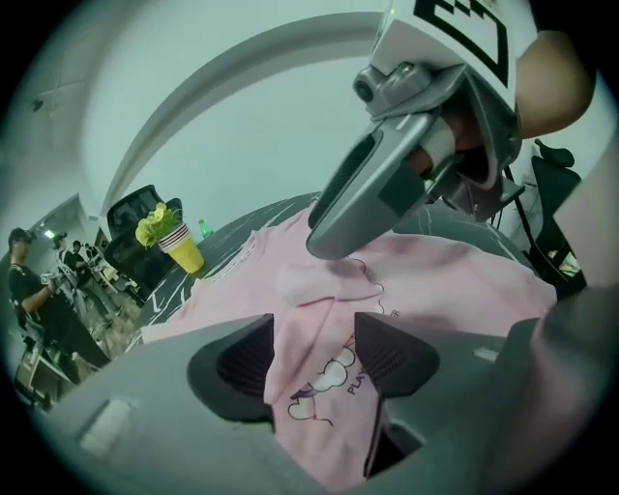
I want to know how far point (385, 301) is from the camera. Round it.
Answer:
Roughly 14cm
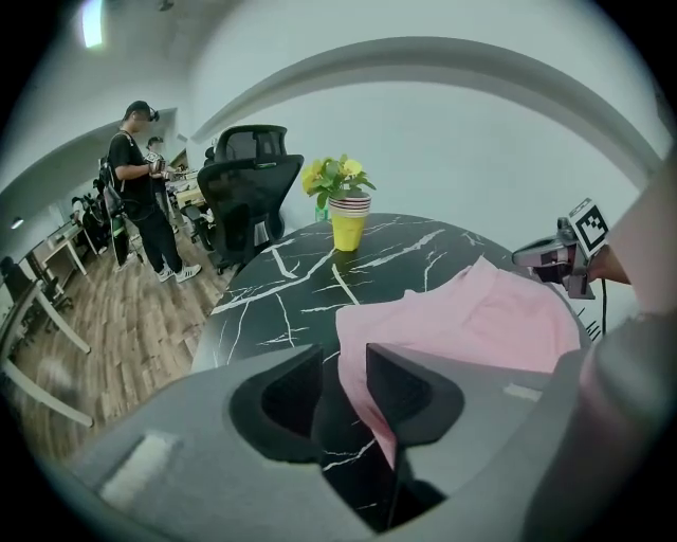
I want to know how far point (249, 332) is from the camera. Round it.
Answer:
Roughly 16cm
